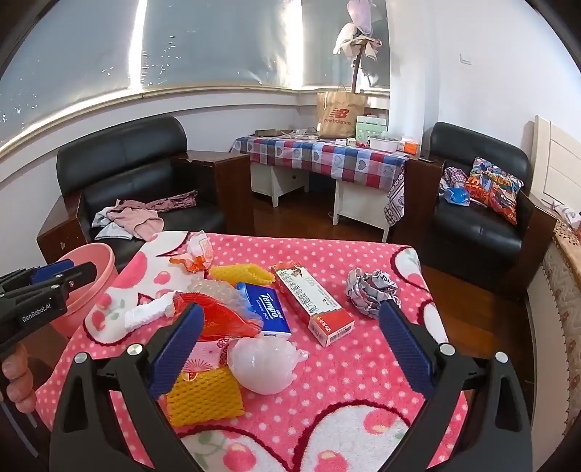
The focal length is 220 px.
Operator: Laying a cloth over one half of the frame, left or right, which half leaves the black armchair @ x=468, y=243 covered?
Robot: right
Operator: In a re-render with exponential distance fog, which would show stronger contrast, the black armchair @ x=468, y=243 or the blue Tempo tissue pack @ x=263, y=298?
Robot: the blue Tempo tissue pack
Operator: After rotating the photo 90 degrees counterclockwise, is the blue Tempo tissue pack @ x=263, y=298 lower or higher than the black armchair @ x=468, y=243?
Robot: lower
